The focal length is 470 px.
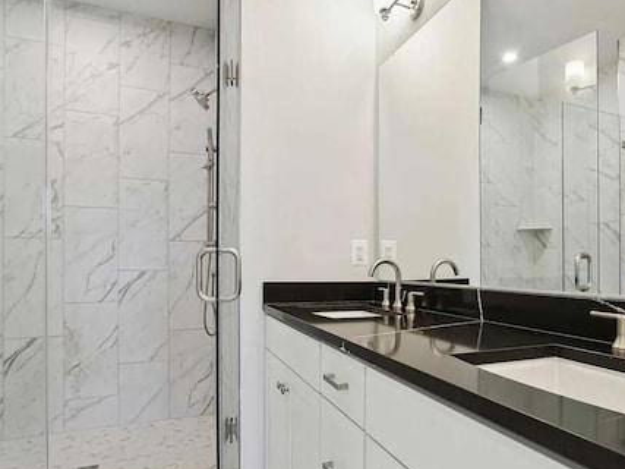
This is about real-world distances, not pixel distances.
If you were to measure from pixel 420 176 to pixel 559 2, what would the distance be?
0.85m

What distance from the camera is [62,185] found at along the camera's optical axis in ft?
9.49

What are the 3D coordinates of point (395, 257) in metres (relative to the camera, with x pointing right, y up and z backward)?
(0.40, -0.11, -2.18)

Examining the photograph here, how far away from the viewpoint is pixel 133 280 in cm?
303

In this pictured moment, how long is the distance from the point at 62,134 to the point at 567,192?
2.73 m

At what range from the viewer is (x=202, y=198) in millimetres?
3184

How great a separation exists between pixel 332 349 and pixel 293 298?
0.95m

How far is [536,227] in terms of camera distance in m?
1.40

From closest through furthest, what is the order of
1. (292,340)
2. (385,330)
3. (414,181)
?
1. (385,330)
2. (292,340)
3. (414,181)

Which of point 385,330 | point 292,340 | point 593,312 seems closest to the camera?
point 593,312

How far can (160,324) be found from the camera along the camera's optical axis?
10.1 feet

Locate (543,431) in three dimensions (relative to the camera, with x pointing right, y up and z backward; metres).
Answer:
(0.27, -0.23, -0.50)

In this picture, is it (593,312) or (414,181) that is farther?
(414,181)

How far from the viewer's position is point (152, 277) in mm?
3065

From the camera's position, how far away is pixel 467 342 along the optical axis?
1.11m

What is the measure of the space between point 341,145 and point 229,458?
57.6 inches

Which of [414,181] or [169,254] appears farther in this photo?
[169,254]

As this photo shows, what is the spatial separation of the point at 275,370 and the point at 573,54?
4.94ft

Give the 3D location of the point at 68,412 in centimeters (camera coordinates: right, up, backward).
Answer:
(-143, -106, -286)

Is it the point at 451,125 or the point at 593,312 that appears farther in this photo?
the point at 451,125

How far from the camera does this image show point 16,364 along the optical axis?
252 centimetres

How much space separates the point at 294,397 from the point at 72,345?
1857 millimetres

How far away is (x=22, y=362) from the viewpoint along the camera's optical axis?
2538 millimetres
